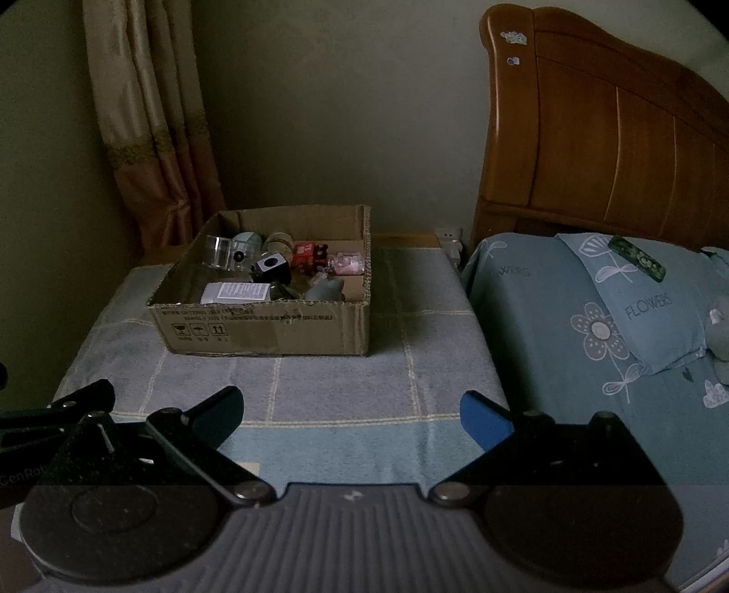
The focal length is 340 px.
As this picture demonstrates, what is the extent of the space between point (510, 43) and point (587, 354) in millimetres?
703

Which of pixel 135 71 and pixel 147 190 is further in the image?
pixel 147 190

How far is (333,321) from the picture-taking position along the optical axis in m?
0.34

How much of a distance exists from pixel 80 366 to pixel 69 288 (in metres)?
0.29

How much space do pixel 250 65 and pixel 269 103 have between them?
13.1 centimetres

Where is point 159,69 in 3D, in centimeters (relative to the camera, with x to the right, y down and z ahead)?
(-39.9, -50.0, 47.9)

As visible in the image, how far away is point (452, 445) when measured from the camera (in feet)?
0.96

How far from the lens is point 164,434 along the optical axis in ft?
0.24

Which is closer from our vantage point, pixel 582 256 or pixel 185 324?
pixel 185 324

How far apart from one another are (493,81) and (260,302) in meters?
0.71

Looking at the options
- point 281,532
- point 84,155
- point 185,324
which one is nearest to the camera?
point 281,532

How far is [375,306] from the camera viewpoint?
440 millimetres

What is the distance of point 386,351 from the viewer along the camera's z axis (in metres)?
0.38

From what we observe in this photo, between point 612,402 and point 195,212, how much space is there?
0.93 metres

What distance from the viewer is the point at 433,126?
81.2cm

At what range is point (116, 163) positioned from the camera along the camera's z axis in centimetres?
55.8

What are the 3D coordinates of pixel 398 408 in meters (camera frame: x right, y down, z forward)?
(0.046, 0.096, 0.327)

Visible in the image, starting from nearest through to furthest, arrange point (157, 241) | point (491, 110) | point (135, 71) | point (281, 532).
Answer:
point (281, 532)
point (135, 71)
point (491, 110)
point (157, 241)

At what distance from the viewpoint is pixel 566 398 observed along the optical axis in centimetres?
43.8

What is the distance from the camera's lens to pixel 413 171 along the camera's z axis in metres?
0.90

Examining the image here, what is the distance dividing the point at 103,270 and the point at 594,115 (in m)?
1.24

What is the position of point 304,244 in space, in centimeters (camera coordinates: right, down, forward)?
(-6.9, -9.7, 47.8)
